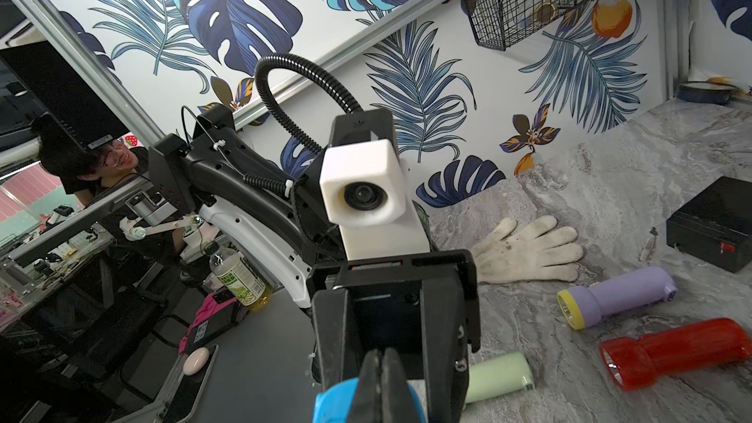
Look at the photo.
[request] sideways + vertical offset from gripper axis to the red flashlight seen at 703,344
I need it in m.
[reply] It's 0.309 meters to the right and 0.161 meters down in the gripper's frame.
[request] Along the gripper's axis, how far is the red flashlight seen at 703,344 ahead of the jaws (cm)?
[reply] Approximately 14.3 centimeters.
